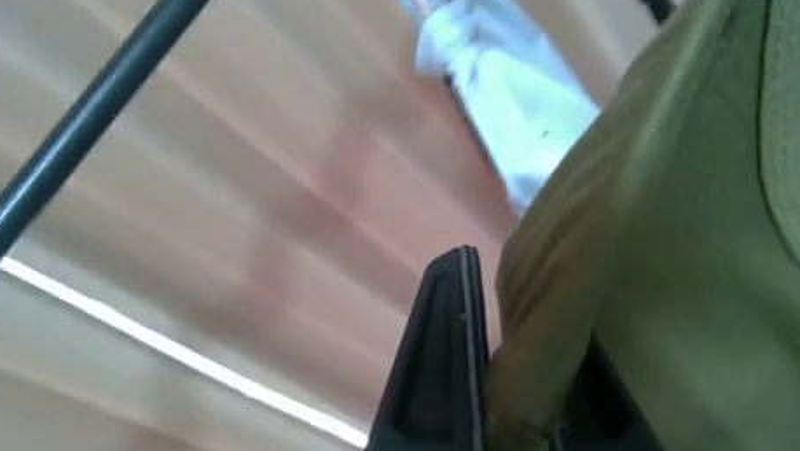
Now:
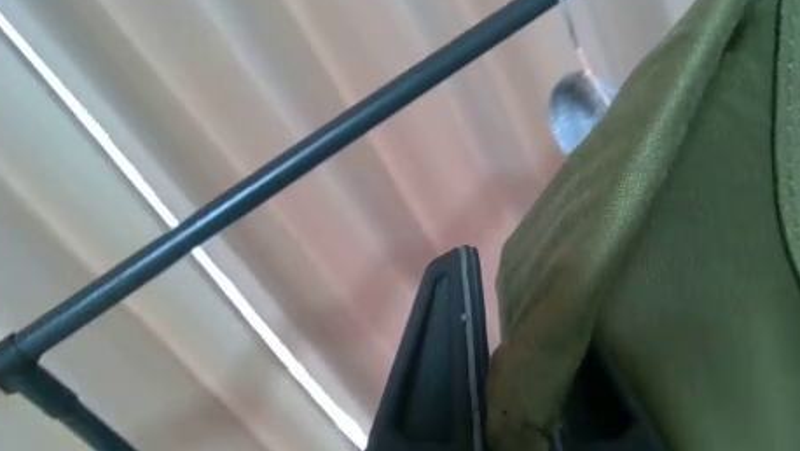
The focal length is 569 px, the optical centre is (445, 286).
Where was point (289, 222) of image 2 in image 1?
[146, 222]
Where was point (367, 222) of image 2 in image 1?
[233, 194]
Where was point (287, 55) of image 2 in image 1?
[64, 33]
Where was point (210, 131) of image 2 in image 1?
[11, 148]
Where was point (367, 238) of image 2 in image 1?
[240, 211]
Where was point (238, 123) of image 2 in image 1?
[40, 128]
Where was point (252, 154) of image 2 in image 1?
hidden
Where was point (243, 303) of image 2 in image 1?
[131, 323]
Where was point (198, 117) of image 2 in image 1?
out of view
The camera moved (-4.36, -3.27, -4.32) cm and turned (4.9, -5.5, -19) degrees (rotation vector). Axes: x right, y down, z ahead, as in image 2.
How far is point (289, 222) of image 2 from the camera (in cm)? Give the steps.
Same point in image 1: (146, 222)
Lens distortion: small
Corrected for the turn = (146, 222) rotated by (-4.9, 5.5, 19) degrees = (242, 192)
Disparity in x = 242 − 289 = -47 px
Pixels from centre = 242 − 445 = -203 px
Depth = (focal length × move right − pixels from centre × move ahead) / disparity = (569 × (-4.36) − (-203) × (-4.32)) / (-47) = (-2480.84 − 876.96) / (-47) = -3357.8 / (-47) = 71.4 cm
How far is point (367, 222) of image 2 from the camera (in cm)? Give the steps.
Same point in image 1: (233, 194)
Lens distortion: small
Corrected for the turn = (233, 194) rotated by (-4.9, 5.5, 19) degrees = (326, 192)
Disparity in x = 326 − 367 = -41 px
Pixels from centre = 326 − 445 = -119 px
Depth = (focal length × move right − pixels from centre × move ahead) / disparity = (569 × (-4.36) − (-119) × (-4.32)) / (-41) = (-2480.84 − 514.08) / (-41) = -2994.92 / (-41) = 73.0 cm
